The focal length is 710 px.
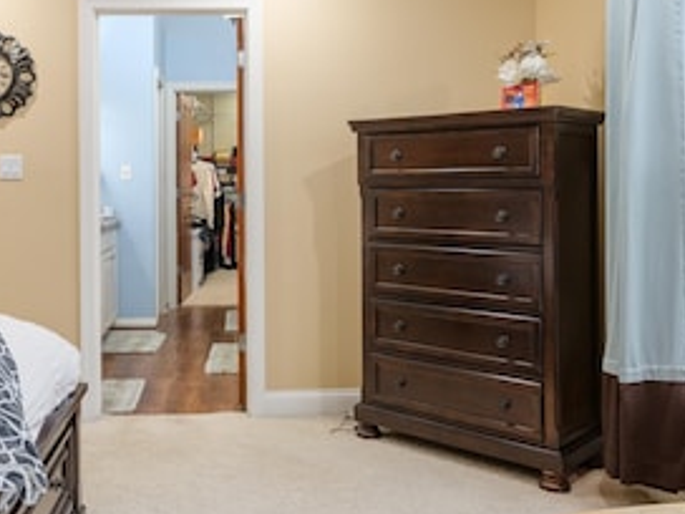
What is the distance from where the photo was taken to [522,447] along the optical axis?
9.68ft

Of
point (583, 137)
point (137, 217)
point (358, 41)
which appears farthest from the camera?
point (137, 217)

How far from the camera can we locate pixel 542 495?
2.87m

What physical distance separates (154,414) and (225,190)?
4.96 metres

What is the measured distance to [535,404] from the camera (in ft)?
9.56

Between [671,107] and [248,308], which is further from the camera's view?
[248,308]

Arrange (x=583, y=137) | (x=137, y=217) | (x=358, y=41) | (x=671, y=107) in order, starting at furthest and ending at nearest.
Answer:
(x=137, y=217) → (x=358, y=41) → (x=583, y=137) → (x=671, y=107)

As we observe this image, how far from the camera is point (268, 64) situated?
11.2ft

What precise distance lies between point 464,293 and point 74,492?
1.65m

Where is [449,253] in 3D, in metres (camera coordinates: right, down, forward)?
(0.42, -0.03, 3.04)

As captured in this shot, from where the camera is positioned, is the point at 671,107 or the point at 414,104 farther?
the point at 414,104

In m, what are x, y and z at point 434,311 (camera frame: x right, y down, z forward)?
(0.37, 0.21, 3.10)

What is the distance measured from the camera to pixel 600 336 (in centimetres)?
314

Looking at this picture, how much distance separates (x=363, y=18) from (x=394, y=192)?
0.95m

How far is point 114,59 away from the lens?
5.32 meters

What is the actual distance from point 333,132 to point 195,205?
4250 mm

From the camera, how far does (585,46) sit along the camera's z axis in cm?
316

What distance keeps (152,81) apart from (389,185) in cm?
301

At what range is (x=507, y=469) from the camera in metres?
3.08

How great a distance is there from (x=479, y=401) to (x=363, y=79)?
1.59 metres

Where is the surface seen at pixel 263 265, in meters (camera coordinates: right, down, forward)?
(-0.41, 0.03, 3.54)

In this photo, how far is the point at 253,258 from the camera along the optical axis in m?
3.52
